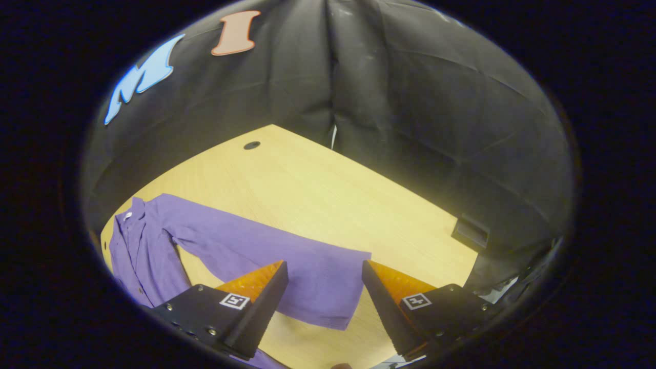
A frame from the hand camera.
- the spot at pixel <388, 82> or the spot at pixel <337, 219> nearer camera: the spot at pixel <337, 219>
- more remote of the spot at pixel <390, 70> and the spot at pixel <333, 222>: the spot at pixel <390, 70>
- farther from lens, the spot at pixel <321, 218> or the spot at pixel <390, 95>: the spot at pixel <390, 95>
